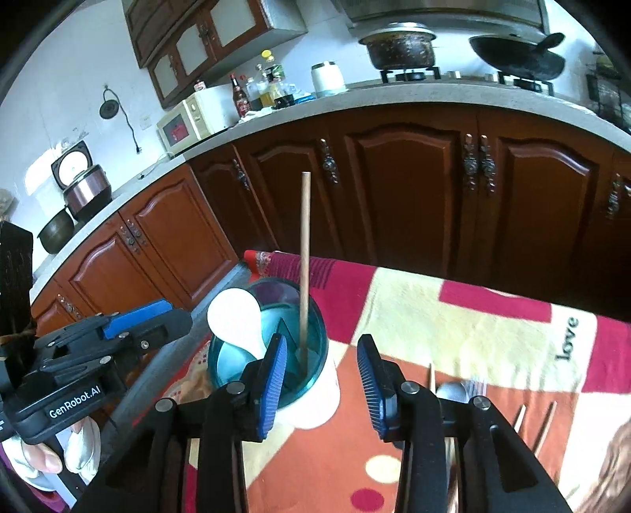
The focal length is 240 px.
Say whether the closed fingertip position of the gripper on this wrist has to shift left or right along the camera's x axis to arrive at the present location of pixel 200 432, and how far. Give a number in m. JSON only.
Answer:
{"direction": "left", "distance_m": 0.039}

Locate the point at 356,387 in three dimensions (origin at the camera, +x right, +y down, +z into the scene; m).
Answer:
(0.047, 0.130, 0.275)

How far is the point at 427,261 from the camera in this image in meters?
0.732

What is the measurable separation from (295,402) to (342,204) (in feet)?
2.230

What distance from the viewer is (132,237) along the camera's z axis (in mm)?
837

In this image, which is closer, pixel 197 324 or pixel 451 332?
pixel 451 332

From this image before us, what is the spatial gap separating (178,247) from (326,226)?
744 millimetres

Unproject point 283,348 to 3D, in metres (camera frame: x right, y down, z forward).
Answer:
(-0.017, 0.033, 0.114)

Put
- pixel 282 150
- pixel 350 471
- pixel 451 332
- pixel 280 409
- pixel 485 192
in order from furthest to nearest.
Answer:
pixel 282 150 → pixel 485 192 → pixel 451 332 → pixel 350 471 → pixel 280 409

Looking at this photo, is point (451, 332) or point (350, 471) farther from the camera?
point (451, 332)

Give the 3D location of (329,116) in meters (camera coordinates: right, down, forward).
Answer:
(0.030, -0.439, 0.543)

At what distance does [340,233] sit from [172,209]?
0.800 meters

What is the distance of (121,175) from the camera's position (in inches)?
40.92

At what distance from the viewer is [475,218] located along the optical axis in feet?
1.758

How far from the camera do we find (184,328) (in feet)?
0.455

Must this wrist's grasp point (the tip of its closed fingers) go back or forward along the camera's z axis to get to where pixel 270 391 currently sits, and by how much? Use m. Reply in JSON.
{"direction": "back", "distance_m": 0.047}

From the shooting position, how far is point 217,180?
960mm

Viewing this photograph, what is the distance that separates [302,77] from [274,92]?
33.0 centimetres

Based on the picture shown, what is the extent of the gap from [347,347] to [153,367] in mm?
1212

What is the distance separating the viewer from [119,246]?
0.791 metres

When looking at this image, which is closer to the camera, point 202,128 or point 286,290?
point 286,290

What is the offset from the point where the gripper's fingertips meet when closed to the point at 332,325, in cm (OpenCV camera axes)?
(2.0, 2.7, 21.0)

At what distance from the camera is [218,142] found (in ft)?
2.564

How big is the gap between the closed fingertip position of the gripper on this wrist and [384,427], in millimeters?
66

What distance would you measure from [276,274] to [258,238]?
75.3 centimetres

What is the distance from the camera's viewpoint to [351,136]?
563mm

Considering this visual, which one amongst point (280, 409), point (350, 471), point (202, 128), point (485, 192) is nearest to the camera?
point (280, 409)
